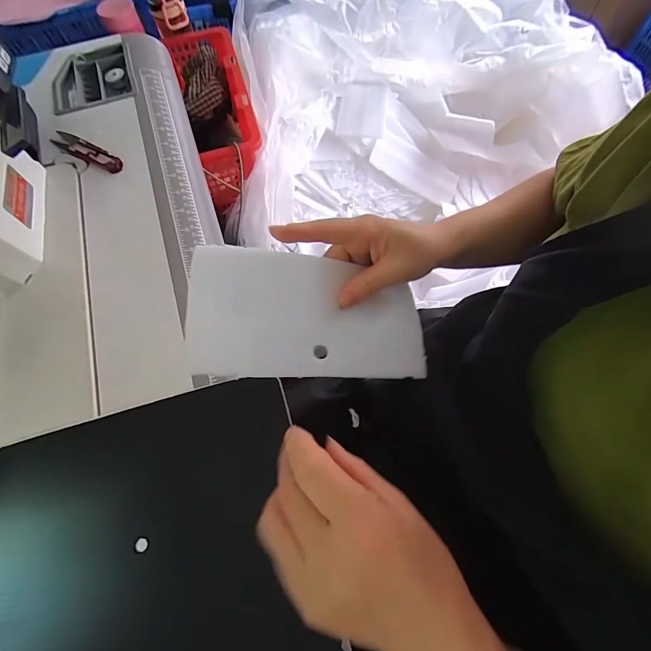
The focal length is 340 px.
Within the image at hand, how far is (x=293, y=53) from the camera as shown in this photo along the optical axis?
68.6 cm

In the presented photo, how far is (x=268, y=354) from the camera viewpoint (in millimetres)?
265

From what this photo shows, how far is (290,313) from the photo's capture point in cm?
27.3

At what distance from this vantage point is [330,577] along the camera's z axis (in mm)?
162

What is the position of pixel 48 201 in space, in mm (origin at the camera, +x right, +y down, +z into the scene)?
(-286, -128, 355)

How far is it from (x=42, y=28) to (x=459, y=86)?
55.88 inches

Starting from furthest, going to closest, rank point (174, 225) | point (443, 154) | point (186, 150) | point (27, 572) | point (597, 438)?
point (443, 154) > point (186, 150) > point (174, 225) > point (27, 572) > point (597, 438)

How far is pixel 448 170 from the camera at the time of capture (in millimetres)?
768

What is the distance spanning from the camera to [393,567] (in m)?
0.16

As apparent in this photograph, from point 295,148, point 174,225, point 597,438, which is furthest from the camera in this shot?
point 295,148

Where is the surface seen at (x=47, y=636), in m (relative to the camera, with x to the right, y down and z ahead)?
(-0.175, 0.196, 0.217)

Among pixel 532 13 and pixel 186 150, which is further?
pixel 532 13

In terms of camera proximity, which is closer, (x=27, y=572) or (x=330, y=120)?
(x=27, y=572)

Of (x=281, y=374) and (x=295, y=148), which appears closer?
(x=281, y=374)

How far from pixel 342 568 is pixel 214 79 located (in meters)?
0.80

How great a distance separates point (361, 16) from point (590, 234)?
0.70 m

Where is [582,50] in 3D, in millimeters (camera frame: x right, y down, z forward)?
(559, -599, 749)

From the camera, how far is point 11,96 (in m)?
0.33

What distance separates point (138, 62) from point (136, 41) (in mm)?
45

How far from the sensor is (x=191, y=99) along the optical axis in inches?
25.89

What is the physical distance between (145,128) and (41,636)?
45.6cm

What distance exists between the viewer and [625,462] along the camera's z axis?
0.560 ft

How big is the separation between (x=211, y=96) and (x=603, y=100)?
805 millimetres
